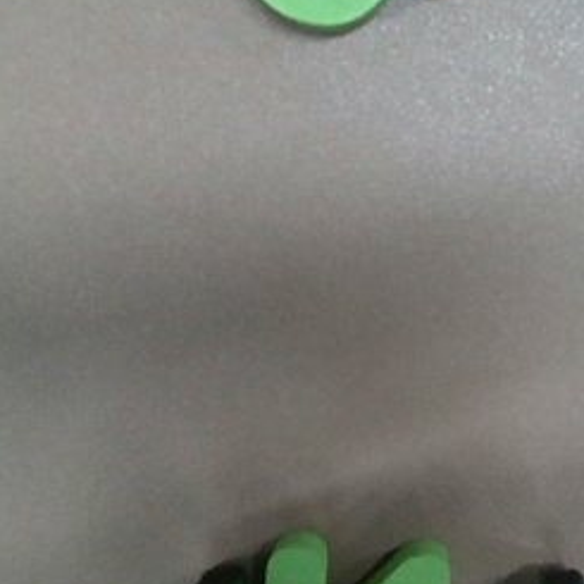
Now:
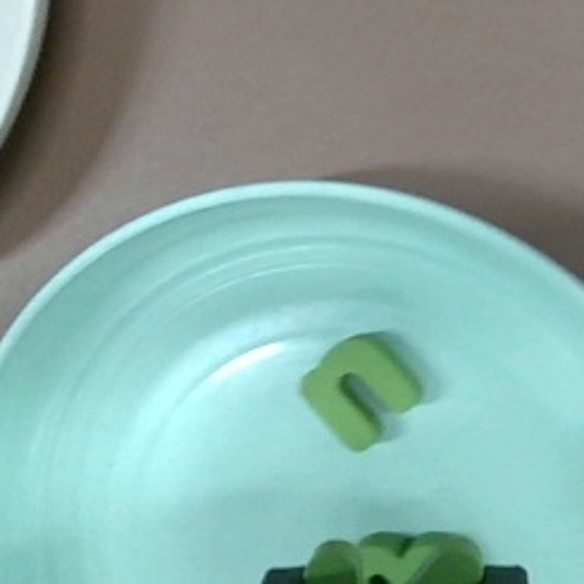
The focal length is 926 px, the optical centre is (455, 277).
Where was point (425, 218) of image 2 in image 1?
out of view
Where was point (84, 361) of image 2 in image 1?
out of view
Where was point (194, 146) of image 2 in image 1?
out of view
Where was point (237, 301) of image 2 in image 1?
out of view
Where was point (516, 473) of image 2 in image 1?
out of view
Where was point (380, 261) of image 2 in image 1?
out of view
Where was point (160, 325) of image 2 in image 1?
out of view
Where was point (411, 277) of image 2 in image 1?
out of view
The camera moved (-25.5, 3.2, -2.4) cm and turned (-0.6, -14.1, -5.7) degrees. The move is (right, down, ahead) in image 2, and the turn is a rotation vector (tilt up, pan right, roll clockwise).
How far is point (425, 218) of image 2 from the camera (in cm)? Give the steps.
Same point in image 1: out of view, so can't triangulate
Estimated depth ≈ 20.3 cm
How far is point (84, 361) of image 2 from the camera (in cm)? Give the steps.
Same point in image 1: out of view, so can't triangulate
Estimated depth ≈ 23.8 cm
